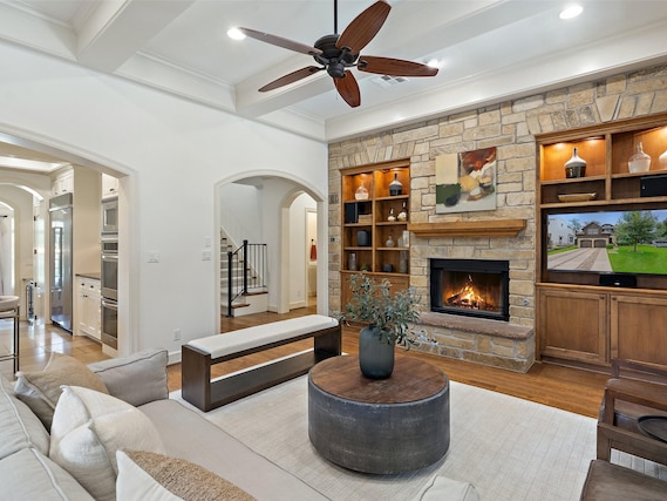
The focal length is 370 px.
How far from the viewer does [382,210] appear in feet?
20.1

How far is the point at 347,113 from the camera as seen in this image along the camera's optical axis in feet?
18.6

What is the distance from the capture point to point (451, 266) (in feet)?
16.6

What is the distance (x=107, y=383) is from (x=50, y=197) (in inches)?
248

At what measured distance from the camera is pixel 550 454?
8.17 feet

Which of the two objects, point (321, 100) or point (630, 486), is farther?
point (321, 100)

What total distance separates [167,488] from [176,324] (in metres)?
3.75

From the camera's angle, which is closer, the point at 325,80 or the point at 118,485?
the point at 118,485

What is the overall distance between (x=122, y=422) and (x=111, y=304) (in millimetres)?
4052

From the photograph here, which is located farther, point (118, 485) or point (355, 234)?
point (355, 234)

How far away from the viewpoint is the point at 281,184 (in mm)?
7556

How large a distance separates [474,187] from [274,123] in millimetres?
2866

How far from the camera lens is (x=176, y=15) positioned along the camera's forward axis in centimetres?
276

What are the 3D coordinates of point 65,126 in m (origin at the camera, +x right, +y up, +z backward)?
(-2.51, 1.16, -3.45)

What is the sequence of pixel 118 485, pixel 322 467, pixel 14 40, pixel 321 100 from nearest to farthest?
pixel 118 485 → pixel 322 467 → pixel 14 40 → pixel 321 100

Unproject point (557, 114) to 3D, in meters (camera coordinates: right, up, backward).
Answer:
(2.50, 1.52, -4.13)

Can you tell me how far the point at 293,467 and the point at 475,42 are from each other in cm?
400

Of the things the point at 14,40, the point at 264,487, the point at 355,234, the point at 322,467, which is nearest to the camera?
the point at 264,487

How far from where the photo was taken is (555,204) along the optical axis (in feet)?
14.0

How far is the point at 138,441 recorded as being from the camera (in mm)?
1180

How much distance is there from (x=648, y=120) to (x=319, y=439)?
4323mm

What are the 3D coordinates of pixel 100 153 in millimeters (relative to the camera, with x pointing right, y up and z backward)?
(-2331, 972, -3681)

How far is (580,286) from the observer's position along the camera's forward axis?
13.4ft
